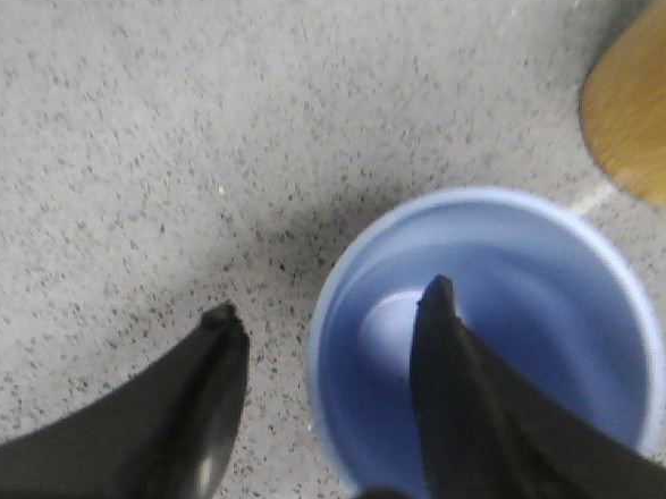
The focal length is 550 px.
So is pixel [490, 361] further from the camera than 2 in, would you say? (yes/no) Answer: yes
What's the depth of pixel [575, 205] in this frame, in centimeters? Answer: around 23.4 cm
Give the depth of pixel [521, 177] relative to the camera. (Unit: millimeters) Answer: around 237 mm
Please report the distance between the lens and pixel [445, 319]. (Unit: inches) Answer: around 4.4 in
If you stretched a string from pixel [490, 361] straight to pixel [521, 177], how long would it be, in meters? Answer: around 0.158 m
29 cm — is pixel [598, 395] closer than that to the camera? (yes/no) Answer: yes
